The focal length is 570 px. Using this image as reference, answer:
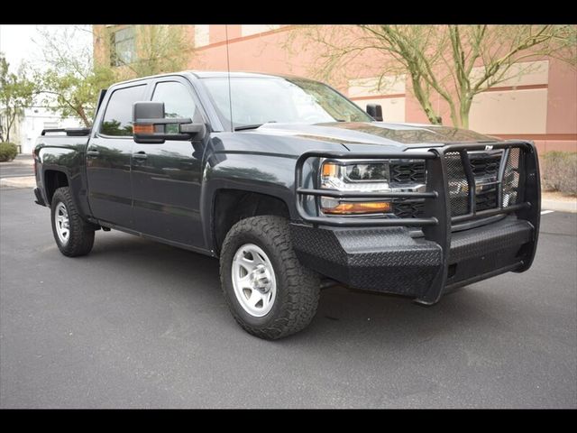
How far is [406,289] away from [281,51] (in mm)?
17112

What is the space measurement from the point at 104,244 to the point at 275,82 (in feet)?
11.6

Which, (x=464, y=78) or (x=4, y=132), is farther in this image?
(x=4, y=132)

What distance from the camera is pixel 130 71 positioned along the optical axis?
21.3 meters

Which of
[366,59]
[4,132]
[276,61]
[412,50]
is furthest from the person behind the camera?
[4,132]

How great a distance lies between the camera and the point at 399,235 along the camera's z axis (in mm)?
3316

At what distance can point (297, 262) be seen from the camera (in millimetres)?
3613

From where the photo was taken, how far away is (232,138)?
13.4 feet

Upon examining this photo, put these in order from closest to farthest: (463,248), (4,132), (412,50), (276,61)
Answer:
(463,248) → (412,50) → (276,61) → (4,132)

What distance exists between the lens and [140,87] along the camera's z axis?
17.9ft

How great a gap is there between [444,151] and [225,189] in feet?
5.38

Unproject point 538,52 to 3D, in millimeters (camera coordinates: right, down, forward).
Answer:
(5346, -3497, 12086)

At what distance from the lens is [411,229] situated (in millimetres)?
3400

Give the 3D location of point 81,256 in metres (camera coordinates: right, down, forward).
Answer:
(-2.41, 0.47, 6.59)

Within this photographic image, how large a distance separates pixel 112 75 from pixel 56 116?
2099cm

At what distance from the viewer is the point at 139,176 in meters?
5.07

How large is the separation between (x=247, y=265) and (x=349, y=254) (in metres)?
1.02

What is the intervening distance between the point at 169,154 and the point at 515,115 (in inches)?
464

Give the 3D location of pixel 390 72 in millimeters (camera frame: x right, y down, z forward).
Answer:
(2594, -3645, 14336)

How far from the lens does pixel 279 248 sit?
11.9ft

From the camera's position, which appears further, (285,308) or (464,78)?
(464,78)

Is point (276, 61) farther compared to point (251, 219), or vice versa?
point (276, 61)

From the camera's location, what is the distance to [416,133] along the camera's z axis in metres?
3.84
